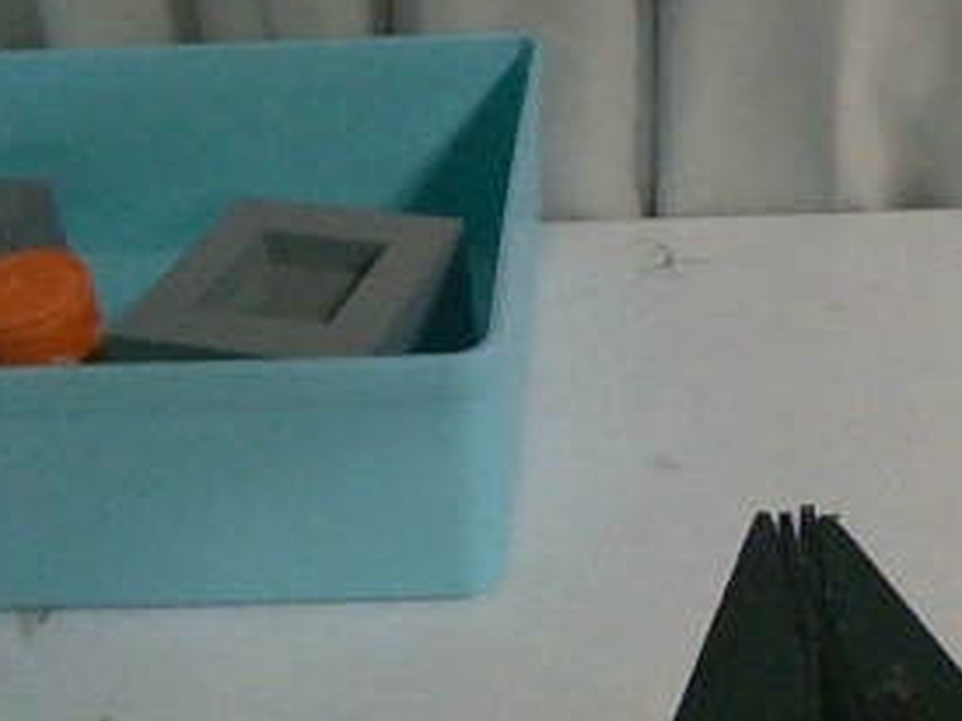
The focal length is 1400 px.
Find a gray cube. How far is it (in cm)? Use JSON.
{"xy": [288, 278], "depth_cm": 48.6}
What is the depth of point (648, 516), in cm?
48.8
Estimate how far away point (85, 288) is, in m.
0.48
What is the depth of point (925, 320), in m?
0.58
